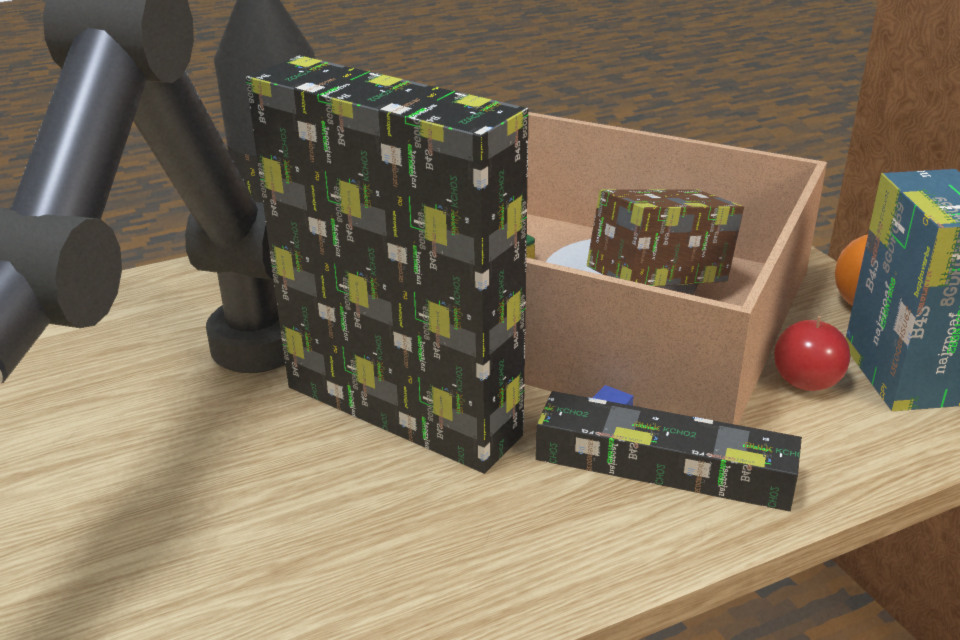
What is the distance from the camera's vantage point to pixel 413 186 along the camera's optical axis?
69.0 cm

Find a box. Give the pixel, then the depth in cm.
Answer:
[398,251], 72.7 cm

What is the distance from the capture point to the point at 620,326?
0.809 metres

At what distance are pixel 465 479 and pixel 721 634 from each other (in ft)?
3.200

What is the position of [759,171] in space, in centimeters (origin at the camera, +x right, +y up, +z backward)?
(27.4, 14.5, -100.5)

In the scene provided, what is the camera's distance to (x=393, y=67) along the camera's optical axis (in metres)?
3.876

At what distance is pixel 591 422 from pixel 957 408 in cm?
31.8

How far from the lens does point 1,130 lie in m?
3.386

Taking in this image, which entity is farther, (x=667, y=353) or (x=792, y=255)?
(x=792, y=255)

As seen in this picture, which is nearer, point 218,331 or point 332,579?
point 332,579

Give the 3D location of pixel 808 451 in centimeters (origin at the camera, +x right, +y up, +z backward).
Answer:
(25.8, -10.3, -80.5)

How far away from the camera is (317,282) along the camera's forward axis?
0.795 metres

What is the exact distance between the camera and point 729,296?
39.26 inches

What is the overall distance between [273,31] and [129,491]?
1.310 feet

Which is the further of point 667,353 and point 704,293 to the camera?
point 704,293

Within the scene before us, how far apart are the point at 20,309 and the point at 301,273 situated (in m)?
0.268

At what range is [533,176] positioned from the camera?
1.124m

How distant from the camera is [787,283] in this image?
36.10 inches
